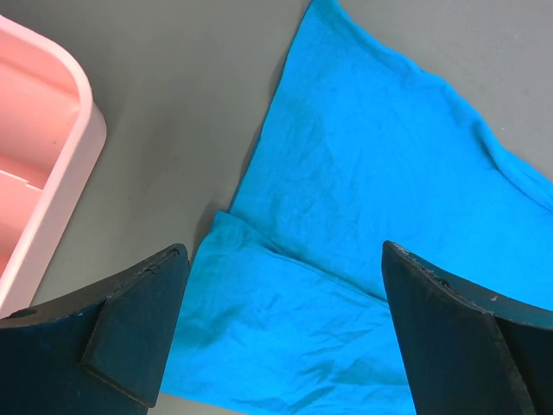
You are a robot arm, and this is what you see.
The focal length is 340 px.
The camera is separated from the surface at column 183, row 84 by 24.4 centimeters.
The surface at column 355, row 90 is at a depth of 28.0 centimeters.
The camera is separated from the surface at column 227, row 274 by 25.2 centimeters.
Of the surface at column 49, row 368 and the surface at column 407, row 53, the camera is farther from the surface at column 407, row 53.
